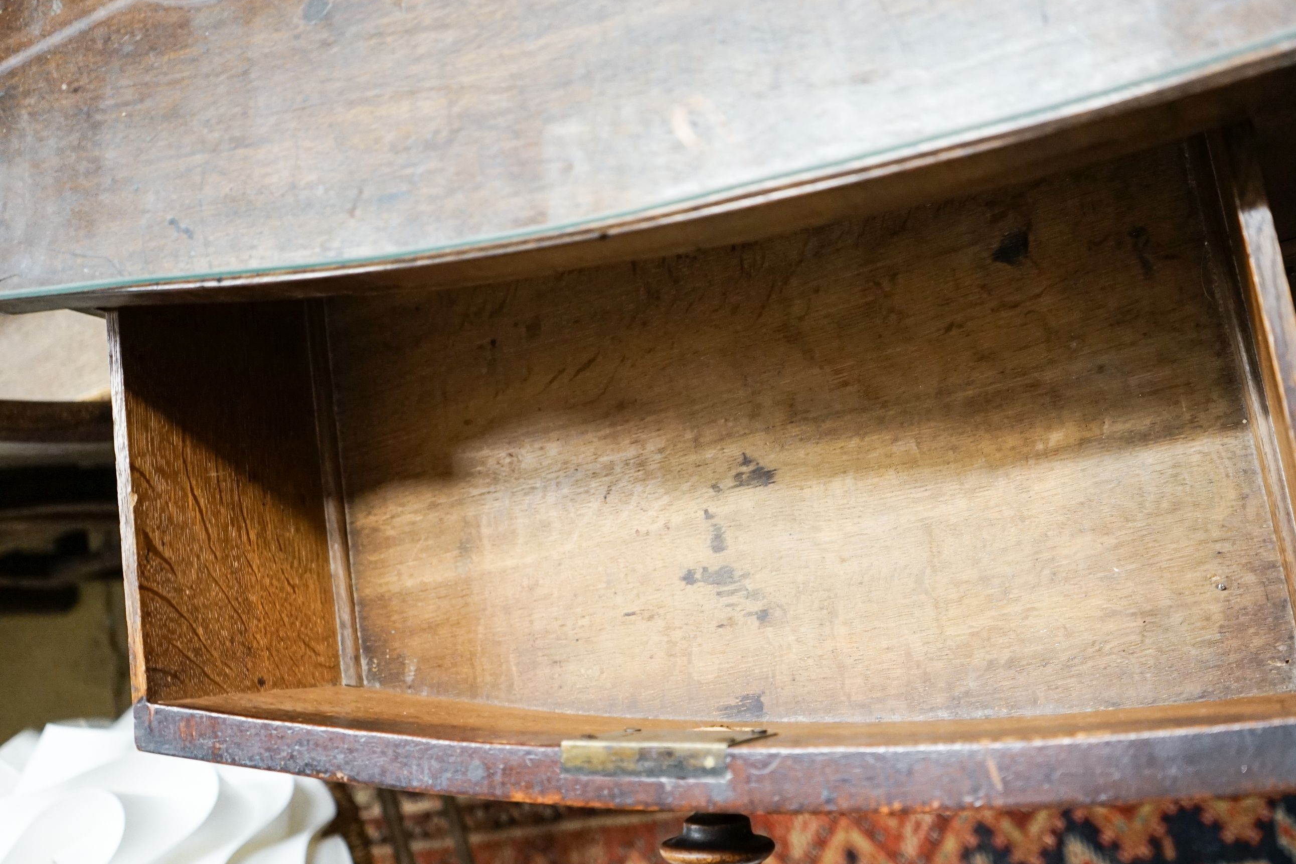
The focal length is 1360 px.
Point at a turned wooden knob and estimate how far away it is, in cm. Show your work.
Location: (716, 844)
Endpoints: (659, 847), (772, 843)
Apparent size = √((772 − 659)² + (847 − 843)²) = 113 px
Real size ≈ 4.4 cm
Depth = focal length × real size ÷ apparent size = 1360 × 4.4 ÷ 113 = 53.0 cm
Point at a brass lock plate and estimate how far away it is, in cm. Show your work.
Location: (655, 752)
Endpoints: (561, 758), (772, 734)
Apparent size = √((772 − 561)² + (758 − 734)²) = 212 px
Real size ≈ 7.6 cm
Depth = focal length × real size ÷ apparent size = 1360 × 7.6 ÷ 212 = 48.8 cm
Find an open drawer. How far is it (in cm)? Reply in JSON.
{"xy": [771, 522], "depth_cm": 60.4}
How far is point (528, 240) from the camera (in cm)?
46.7
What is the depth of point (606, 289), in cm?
63.4
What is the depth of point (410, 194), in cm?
48.5
